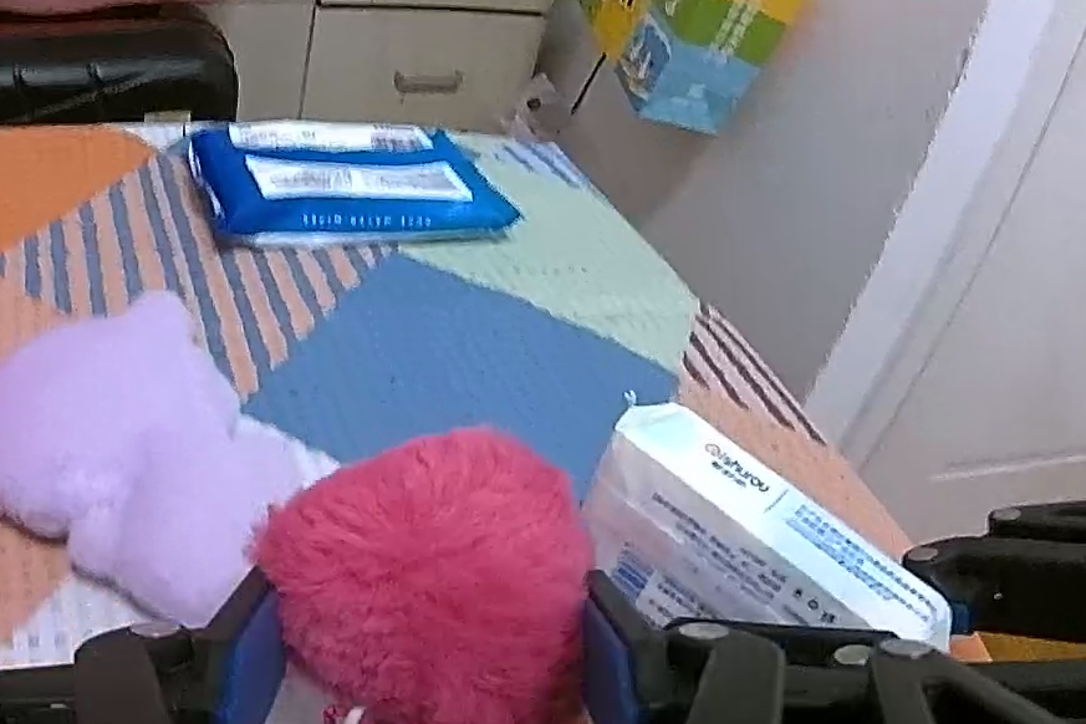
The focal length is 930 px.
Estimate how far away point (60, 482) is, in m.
0.212
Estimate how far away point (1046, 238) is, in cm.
80.9
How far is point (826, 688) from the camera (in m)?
0.091
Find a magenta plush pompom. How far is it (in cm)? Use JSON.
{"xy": [427, 572], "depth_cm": 13.9}
